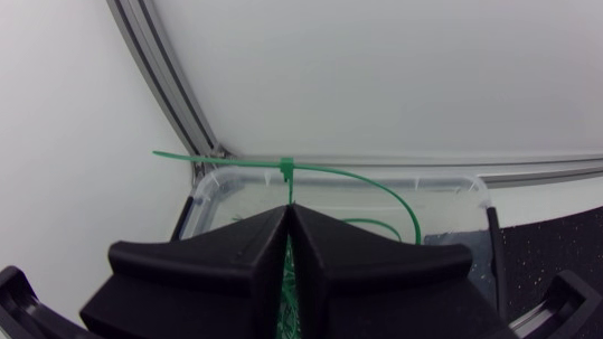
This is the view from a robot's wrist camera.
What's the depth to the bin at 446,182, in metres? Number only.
0.369

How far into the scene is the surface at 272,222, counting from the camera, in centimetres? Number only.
8.1

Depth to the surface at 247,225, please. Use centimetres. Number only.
7.5

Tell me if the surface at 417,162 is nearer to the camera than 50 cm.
Yes

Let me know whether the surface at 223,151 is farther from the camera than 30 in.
No

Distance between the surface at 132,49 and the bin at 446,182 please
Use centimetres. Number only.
50.7

